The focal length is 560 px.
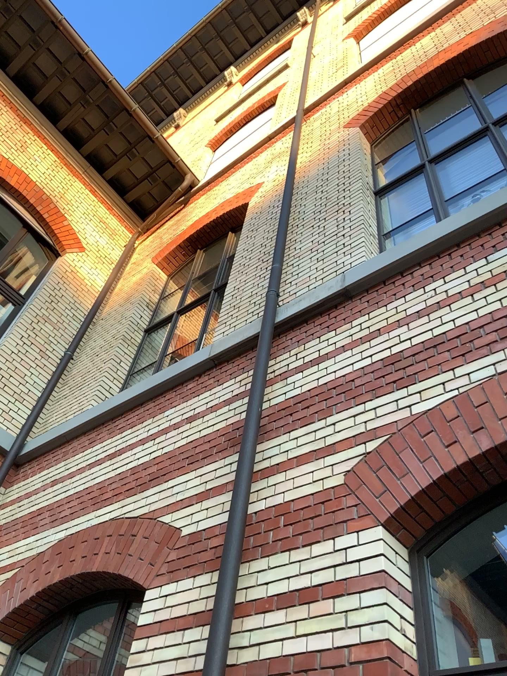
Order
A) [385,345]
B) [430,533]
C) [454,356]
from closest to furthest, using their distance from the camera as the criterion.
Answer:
[430,533]
[454,356]
[385,345]

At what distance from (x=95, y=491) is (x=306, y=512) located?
7.52 feet

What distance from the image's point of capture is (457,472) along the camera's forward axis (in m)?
2.54

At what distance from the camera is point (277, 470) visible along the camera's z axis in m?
3.22

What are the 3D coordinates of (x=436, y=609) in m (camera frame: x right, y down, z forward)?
(0.90, 1.36, 2.75)

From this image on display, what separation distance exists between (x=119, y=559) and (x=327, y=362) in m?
1.89

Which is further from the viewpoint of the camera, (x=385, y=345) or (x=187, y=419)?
(x=187, y=419)

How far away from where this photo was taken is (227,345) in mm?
4641

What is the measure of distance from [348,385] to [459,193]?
8.03 feet

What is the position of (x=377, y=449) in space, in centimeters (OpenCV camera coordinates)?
(64, 60, 287)

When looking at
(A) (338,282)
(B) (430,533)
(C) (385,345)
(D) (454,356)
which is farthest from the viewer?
(A) (338,282)

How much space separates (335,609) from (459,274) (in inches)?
79.8

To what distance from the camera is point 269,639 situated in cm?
249

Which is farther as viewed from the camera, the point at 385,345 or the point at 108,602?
the point at 108,602

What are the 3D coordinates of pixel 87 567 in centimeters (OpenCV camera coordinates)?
(-114, 163, 387)

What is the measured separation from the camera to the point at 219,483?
3.51m

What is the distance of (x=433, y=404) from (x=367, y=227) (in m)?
2.27

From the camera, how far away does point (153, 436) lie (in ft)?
14.8

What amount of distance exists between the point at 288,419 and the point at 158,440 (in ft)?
4.49

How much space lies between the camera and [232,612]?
263 cm

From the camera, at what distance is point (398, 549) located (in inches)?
98.5

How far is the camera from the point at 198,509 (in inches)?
136

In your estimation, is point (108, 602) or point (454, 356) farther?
point (108, 602)
